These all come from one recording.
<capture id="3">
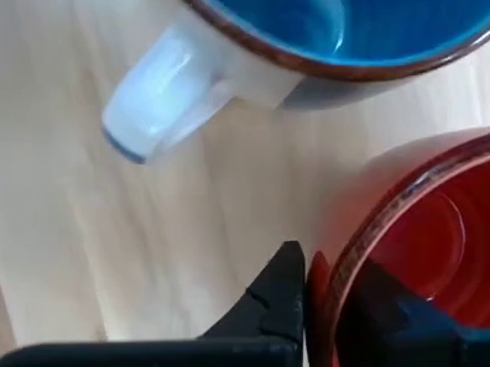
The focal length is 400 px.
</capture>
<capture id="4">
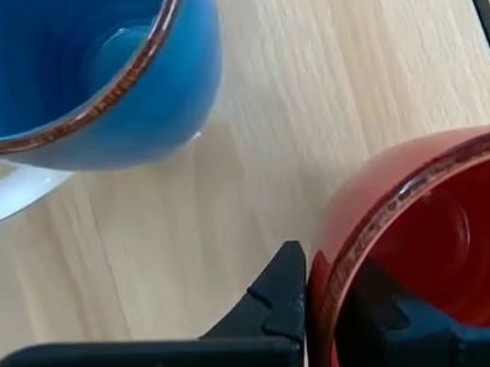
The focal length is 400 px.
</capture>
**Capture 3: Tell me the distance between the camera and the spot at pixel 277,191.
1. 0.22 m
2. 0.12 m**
1.

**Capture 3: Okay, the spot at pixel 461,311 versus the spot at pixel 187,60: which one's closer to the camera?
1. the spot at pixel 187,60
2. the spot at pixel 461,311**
1.

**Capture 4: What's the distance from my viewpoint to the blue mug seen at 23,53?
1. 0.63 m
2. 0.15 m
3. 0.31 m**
2.

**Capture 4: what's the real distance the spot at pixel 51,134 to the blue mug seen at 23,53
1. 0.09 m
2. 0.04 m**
1.

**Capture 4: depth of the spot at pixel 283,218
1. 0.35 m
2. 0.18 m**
2.

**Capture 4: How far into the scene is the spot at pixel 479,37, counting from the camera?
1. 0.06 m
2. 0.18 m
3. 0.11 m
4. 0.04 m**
2.

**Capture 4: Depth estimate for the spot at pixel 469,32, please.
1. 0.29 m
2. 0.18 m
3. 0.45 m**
2.

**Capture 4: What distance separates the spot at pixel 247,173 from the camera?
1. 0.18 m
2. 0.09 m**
1.

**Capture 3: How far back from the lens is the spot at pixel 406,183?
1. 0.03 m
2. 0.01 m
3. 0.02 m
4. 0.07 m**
4.

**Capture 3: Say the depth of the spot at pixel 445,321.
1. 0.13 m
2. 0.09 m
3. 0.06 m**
3.

